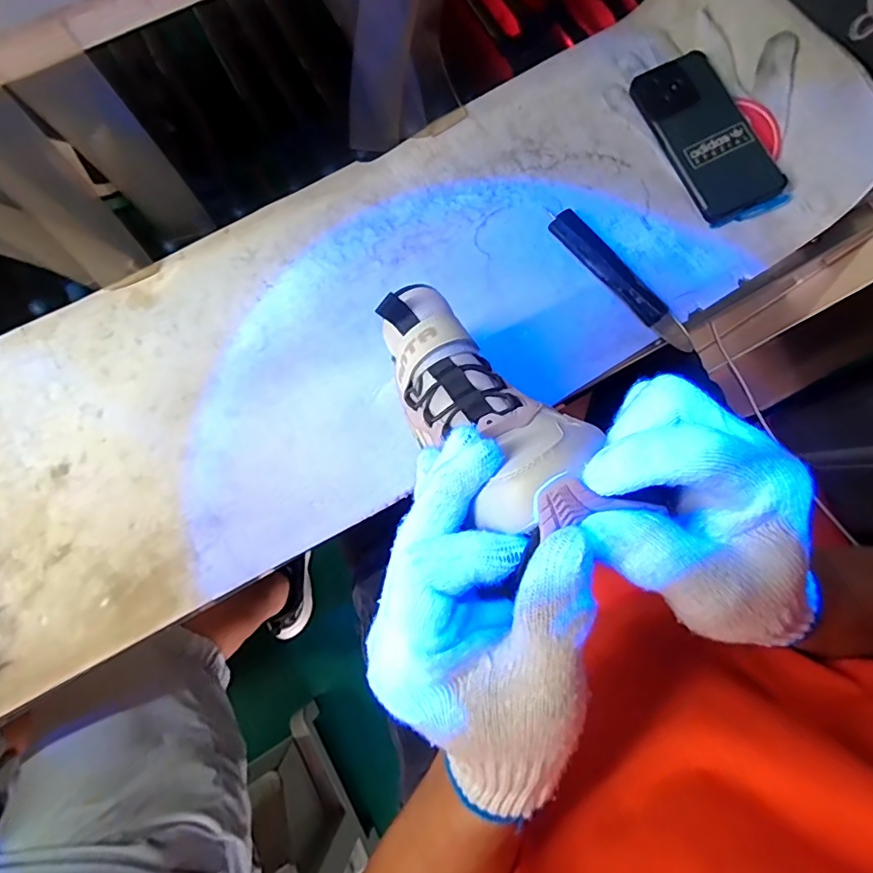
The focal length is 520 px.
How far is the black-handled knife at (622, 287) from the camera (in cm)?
47.4
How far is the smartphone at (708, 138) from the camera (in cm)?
49.2
